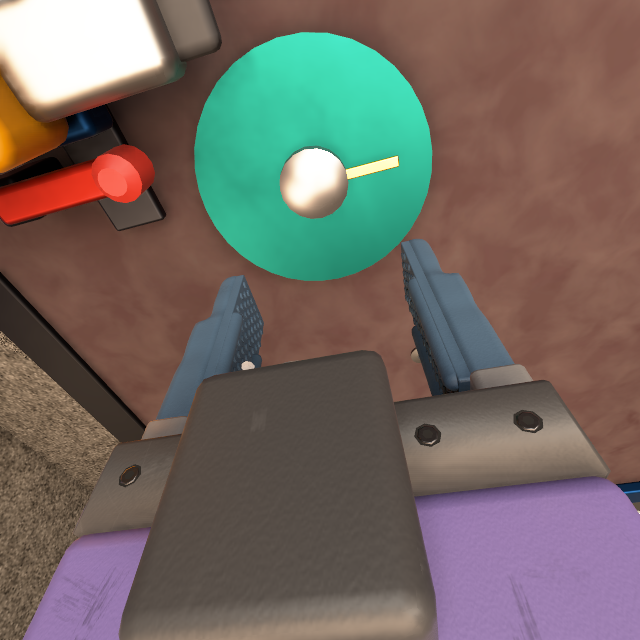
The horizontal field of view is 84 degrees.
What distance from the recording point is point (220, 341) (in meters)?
0.120

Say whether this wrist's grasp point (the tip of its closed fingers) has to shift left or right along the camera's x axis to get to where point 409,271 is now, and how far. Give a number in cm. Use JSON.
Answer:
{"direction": "right", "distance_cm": 3.1}

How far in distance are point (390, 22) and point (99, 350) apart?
0.406m

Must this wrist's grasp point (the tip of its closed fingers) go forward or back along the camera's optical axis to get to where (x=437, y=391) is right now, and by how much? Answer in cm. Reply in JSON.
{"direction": "back", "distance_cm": 4.5}

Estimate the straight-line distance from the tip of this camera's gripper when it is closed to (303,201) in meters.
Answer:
0.136

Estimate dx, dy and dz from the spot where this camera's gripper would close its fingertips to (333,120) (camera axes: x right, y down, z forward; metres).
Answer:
(0.006, -0.124, 0.091)

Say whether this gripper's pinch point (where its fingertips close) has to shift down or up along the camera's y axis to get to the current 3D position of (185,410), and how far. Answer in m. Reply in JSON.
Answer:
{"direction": "down", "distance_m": 0.040}

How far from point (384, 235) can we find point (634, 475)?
64.1 cm

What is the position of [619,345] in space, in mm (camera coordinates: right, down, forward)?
(340, 29, 404)

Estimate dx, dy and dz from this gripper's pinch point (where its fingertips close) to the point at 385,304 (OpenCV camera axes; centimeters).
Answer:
(6.4, -0.1, 20.6)

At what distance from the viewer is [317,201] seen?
10.62 inches

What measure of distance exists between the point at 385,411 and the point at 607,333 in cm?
46.3

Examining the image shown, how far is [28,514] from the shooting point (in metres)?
1.933

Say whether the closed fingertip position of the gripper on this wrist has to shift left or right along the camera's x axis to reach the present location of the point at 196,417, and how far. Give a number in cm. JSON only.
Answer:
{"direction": "left", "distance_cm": 2.1}

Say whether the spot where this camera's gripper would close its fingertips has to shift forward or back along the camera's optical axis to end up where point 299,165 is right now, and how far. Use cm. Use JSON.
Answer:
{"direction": "forward", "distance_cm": 9.7}

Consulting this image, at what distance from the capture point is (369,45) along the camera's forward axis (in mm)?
232

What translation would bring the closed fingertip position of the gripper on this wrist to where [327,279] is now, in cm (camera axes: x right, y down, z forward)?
(0.4, -2.2, 17.2)

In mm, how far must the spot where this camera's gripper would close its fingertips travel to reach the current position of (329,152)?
141

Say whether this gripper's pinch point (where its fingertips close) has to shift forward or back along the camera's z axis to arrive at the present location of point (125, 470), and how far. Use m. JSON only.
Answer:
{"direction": "back", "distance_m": 0.082}

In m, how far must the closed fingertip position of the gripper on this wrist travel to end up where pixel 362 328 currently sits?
0.231
